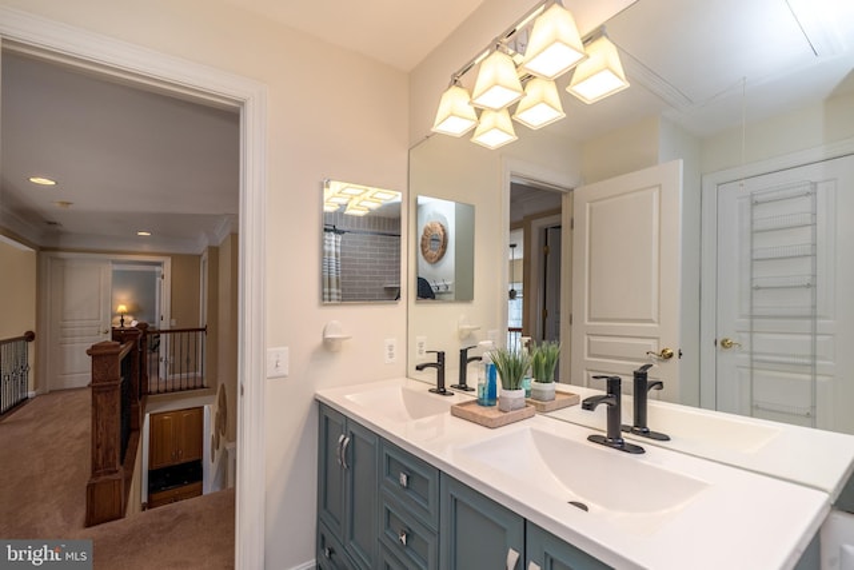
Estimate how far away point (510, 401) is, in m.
1.406
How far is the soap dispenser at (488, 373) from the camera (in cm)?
150.7
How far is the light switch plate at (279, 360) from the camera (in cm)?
174.8
